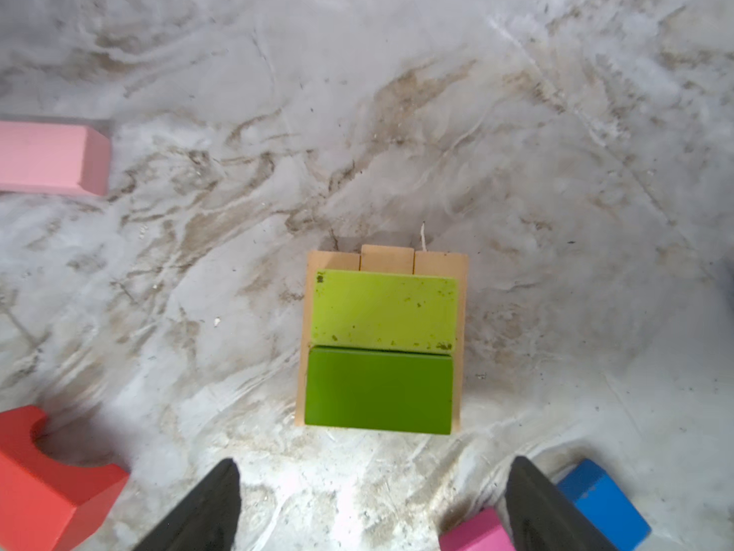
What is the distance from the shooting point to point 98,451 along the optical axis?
0.169m

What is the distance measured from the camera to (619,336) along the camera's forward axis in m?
0.163

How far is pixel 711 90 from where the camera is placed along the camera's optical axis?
17.2cm

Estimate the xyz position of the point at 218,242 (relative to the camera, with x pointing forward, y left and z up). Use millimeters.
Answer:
(176, 76, 15)

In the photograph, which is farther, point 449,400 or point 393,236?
point 393,236

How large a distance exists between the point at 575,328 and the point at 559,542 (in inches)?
4.67

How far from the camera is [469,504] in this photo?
159 millimetres

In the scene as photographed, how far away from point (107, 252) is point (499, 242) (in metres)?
0.201

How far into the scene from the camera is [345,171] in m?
0.177

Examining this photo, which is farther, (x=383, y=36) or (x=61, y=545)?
(x=383, y=36)

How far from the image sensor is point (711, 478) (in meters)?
0.155

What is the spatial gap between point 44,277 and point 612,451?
0.968ft

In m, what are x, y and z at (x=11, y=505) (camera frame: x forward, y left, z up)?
(0.139, 0.145, -0.088)

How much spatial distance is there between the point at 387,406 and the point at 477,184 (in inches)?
4.37

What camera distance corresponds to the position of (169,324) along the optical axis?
0.569ft

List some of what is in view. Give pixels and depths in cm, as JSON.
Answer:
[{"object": "blue cube", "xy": [604, 506], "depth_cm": 14.2}, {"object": "tower", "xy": [380, 350], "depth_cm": 14.0}, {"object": "red notched block", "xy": [24, 485], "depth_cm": 14.0}]

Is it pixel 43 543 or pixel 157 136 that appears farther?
pixel 157 136

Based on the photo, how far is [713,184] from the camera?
0.168 metres
